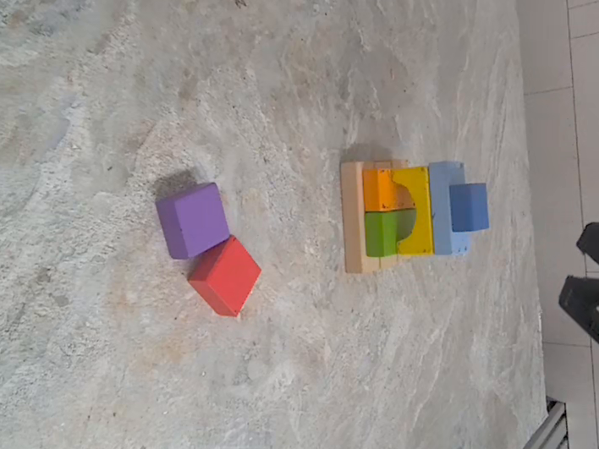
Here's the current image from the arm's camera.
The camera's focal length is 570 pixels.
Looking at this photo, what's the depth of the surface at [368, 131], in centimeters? I'd say 44.4 cm.
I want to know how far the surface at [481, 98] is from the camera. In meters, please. 0.627 m or so.
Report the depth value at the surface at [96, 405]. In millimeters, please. Looks like 263 mm.
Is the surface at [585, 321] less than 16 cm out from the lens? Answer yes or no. No
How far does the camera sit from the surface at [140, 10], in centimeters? 28.4 cm from the camera.
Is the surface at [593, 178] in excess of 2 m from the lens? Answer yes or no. No
